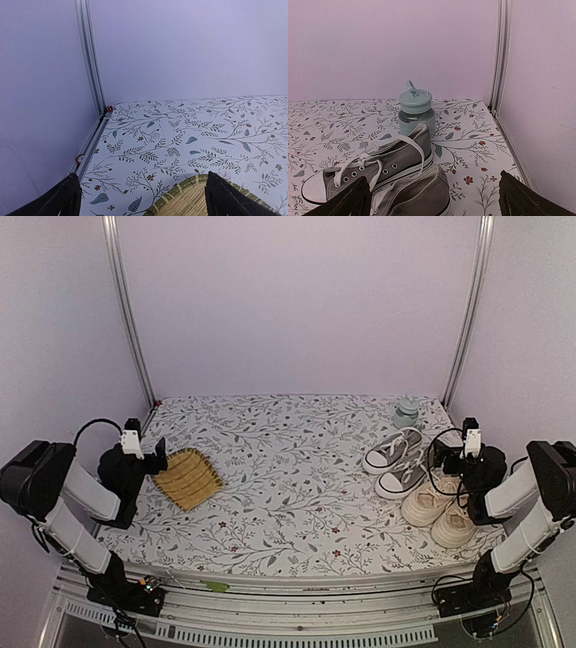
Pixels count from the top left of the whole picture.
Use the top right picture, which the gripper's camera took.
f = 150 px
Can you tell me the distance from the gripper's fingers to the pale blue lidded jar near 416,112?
approx. 8.0 inches
